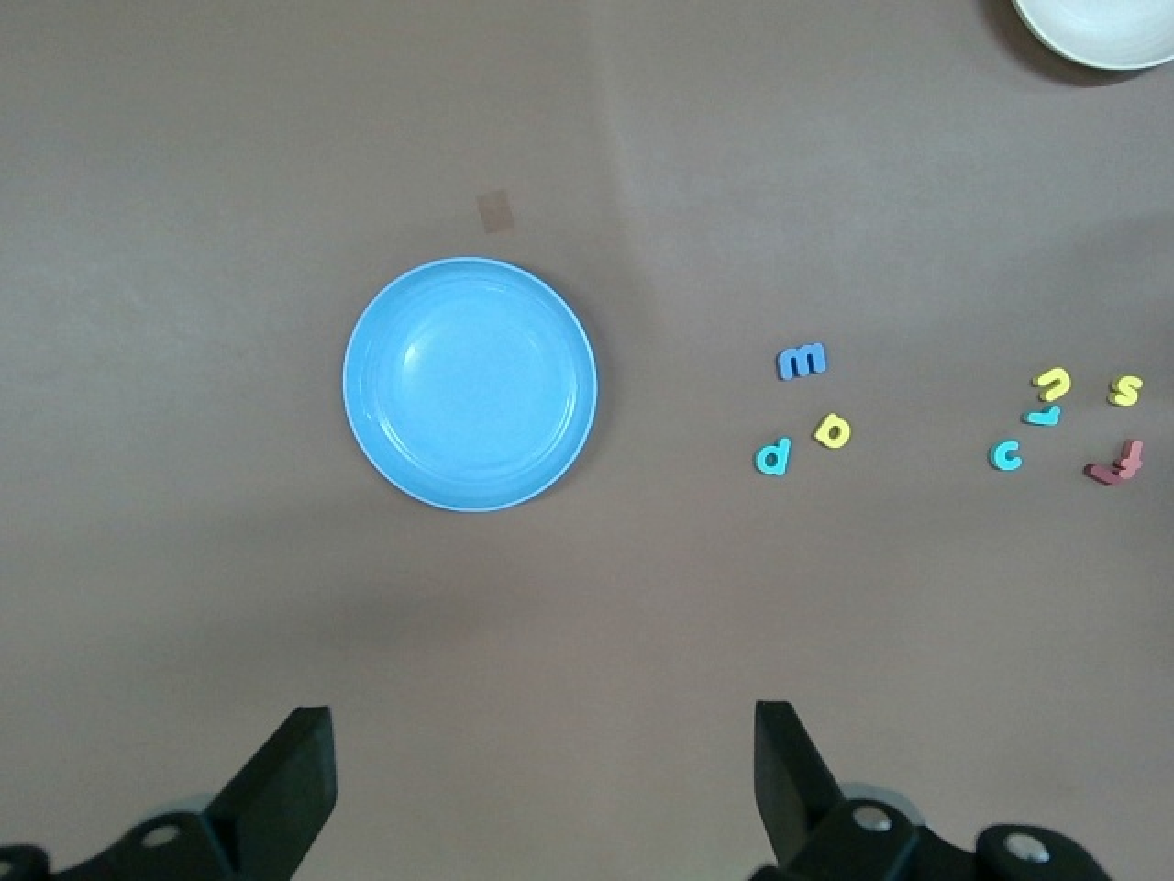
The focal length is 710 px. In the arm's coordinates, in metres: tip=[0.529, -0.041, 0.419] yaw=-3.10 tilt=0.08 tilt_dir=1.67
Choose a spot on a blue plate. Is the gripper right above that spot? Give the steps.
Blue plate: pixel (470, 386)
Spot straight below the gripper: (577, 441)
Gap right in the picture ≈ -0.084 m
Gap up in the picture ≈ 0.044 m
Picture right, in the arm's axes = (cos(yaw), sin(yaw)) = (cos(-3.10), sin(-3.10)) = (-0.999, -0.042)
Picture up, in the arm's axes = (-sin(yaw), cos(yaw)) = (0.042, -0.999)
Move = gap right × picture right + gap up × picture up = -0.084 × (-0.999, -0.042) + 0.044 × (0.042, -0.999) = (0.086, -0.040) m
Goal = tip + move = (0.529, -0.041) + (0.086, -0.040) = (0.615, -0.081) m
Length of the move = √(0.086² + (-0.040)²) = 0.095 m
Lined up (within 0.02 m)? 0.095 ≥ 0.02, so no
